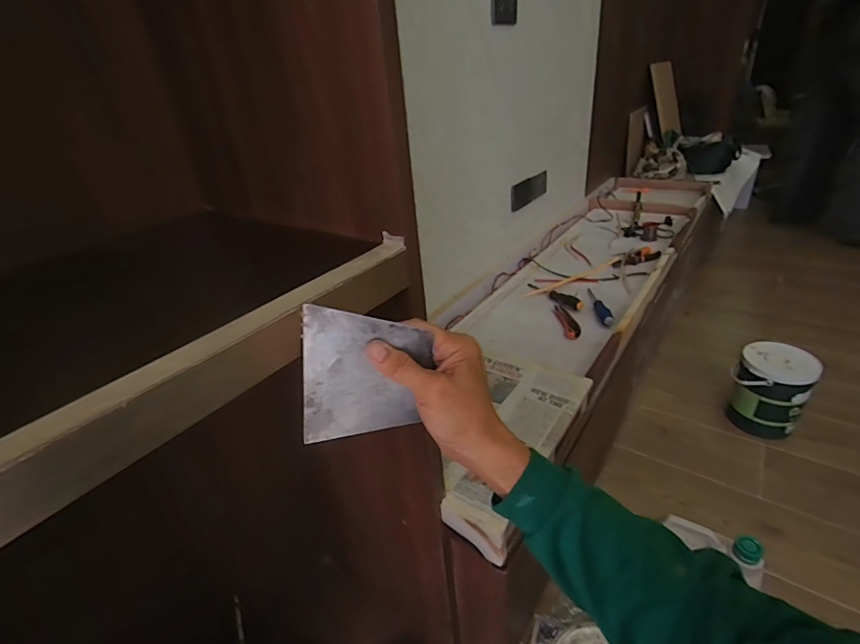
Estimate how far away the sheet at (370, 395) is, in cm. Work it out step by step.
Edges: (311, 304), (311, 444)
Actual size across the line of sight ≈ 10.9 cm
Size in the image = 444 - 304 = 140 px
Focal length ≈ 440 px
Depth = focal length × actual size / size in the image = 440 × 10.9 / 140 = 34.3 cm
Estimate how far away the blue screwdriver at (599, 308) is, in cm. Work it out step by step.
Edges: (588, 288), (610, 327)
Actual size across the line of sight ≈ 11.3 cm
Size in the image = √((610 - 588)² + (327 - 288)²) = 45 px
Depth = focal length × actual size / size in the image = 440 × 11.3 / 45 = 110.5 cm
